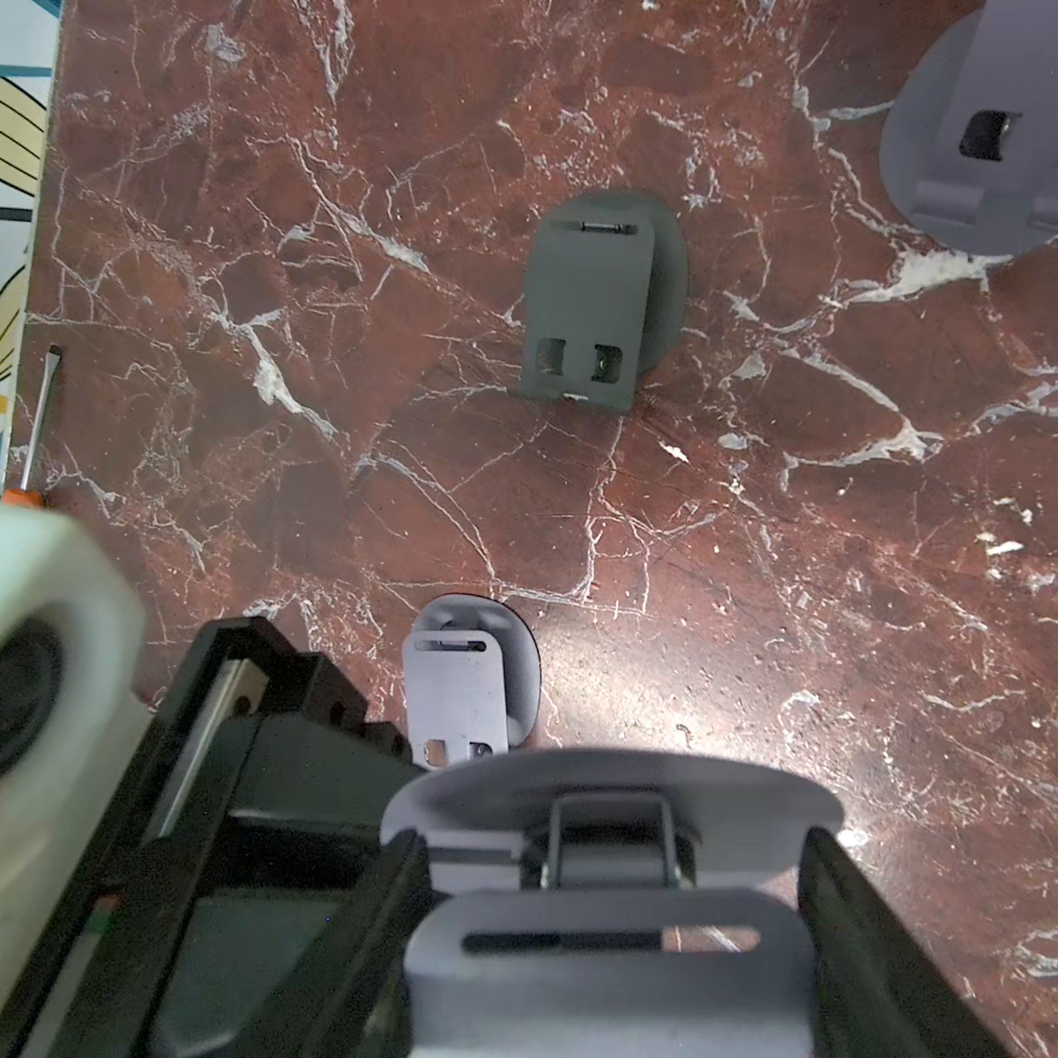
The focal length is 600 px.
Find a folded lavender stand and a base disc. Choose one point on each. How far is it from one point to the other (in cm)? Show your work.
Folded lavender stand: pixel (468, 695), depth ≈ 31.1 cm
Base disc: pixel (609, 787), depth ≈ 9.4 cm
Offset across the image ≈ 8.6 cm
Depth offset = 31.1 - 9.4 = 21.7 cm
Distance = √(offset across the image² + depth offset²) = √(8.6² + 21.7²) = 23.3 cm
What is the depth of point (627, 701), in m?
0.304
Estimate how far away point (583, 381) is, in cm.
27.8
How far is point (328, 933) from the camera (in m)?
0.068
